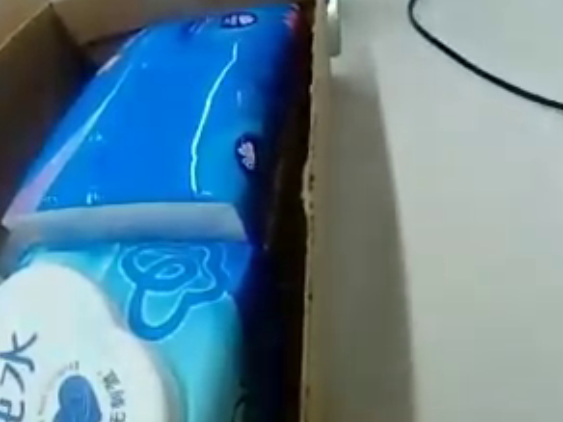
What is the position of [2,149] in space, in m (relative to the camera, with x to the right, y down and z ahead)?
(-0.129, -0.035, 0.157)

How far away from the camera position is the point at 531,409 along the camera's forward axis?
11.0 centimetres

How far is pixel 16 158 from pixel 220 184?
125 millimetres

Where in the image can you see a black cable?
[519,91]

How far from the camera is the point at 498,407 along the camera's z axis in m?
0.113

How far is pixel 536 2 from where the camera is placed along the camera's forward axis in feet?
1.003

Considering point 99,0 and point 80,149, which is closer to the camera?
point 80,149

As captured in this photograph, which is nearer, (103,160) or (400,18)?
(103,160)

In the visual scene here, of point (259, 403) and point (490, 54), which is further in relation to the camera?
point (490, 54)

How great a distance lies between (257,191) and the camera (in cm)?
11.6

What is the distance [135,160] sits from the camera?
0.121 meters

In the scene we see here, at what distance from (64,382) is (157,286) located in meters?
0.034

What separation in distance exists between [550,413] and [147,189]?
0.500ft

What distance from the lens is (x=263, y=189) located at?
119 mm

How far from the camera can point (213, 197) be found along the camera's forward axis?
4.23 inches

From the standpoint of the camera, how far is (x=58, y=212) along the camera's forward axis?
0.383 ft

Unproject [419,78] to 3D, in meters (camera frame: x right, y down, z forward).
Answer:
(0.081, -0.084, 0.229)

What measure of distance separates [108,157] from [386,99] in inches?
6.05
